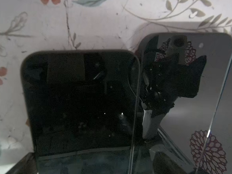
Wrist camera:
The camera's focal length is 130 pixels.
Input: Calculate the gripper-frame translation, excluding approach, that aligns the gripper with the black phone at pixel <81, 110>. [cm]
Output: Left 1.2 cm / up 3.4 cm
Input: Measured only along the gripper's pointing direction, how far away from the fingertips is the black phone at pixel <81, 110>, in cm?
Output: 0.8 cm
